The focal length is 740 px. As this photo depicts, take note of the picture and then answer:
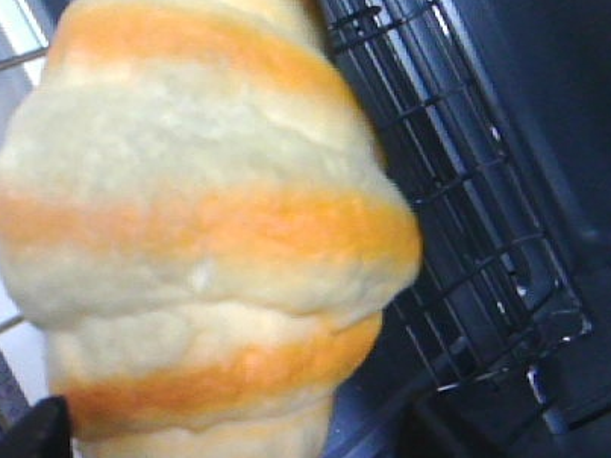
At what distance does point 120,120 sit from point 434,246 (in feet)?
0.59

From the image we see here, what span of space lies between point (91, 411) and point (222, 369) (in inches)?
0.93

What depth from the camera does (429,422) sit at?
0.10 m

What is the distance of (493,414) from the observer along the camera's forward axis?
25.0 centimetres

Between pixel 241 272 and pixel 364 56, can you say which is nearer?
pixel 241 272

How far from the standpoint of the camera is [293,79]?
138mm

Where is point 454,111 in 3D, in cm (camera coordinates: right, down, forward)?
(5.9, -4.7, 30.4)

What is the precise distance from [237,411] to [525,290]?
200 mm

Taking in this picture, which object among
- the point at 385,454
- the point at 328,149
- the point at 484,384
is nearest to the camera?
the point at 328,149

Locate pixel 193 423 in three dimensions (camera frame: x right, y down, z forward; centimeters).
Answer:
(-1.8, 3.1, 11.8)

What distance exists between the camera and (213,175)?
116mm

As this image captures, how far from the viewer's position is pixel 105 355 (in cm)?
11.7

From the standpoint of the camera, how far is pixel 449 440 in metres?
0.10

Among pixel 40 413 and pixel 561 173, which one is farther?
pixel 561 173

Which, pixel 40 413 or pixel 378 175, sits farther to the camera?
pixel 378 175

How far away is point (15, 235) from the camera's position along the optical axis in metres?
0.12

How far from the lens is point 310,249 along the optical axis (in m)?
0.12

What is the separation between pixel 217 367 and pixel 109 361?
0.69 inches

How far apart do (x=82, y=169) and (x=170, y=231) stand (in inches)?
0.71

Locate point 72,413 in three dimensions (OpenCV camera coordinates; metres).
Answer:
(-0.038, 0.030, 0.119)

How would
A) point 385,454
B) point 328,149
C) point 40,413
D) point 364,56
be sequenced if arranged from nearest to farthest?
point 40,413 < point 328,149 < point 385,454 < point 364,56

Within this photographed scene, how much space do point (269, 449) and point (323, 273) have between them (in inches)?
1.24

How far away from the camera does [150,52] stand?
0.427 feet
